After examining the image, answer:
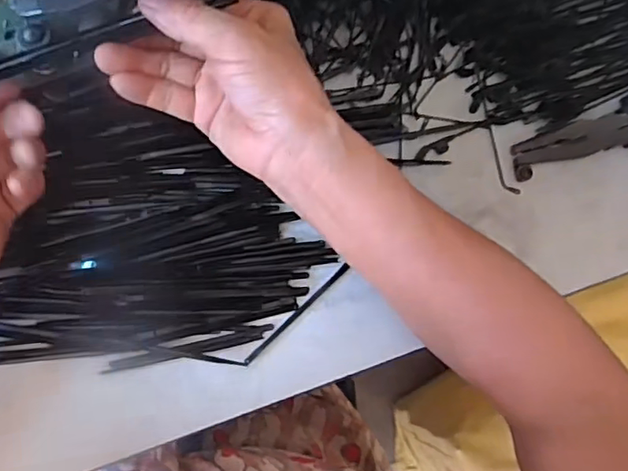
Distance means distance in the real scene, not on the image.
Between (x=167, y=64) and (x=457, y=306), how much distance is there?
19.6 cm

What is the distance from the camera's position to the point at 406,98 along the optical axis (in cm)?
37.8

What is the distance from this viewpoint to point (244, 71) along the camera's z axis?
0.264m

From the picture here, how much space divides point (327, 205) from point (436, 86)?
14.5 centimetres

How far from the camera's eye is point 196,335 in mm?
324

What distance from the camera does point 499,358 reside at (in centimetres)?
29.5

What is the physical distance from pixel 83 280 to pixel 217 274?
78 mm

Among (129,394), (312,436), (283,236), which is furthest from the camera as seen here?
(312,436)

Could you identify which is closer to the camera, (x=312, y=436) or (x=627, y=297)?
(x=312, y=436)

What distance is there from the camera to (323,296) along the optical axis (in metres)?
0.347

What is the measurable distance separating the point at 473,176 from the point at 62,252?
0.259 meters

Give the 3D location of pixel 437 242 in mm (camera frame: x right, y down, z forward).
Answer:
(58, 5, 286)

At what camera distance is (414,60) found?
380mm

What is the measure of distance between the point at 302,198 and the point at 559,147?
7.49 inches

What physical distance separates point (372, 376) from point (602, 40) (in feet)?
2.528

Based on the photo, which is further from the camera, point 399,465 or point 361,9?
point 399,465

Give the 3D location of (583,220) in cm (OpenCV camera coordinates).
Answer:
(17.0, -0.8, 39.3)

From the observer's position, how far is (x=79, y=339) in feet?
1.016

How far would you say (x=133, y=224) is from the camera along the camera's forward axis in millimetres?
320

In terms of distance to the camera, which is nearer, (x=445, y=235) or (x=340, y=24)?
(x=445, y=235)

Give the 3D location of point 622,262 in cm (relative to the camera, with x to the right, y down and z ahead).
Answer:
(19.3, 1.9, 39.0)

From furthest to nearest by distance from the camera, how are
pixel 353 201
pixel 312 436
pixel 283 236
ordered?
pixel 312 436, pixel 283 236, pixel 353 201

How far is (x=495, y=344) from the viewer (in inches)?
11.57
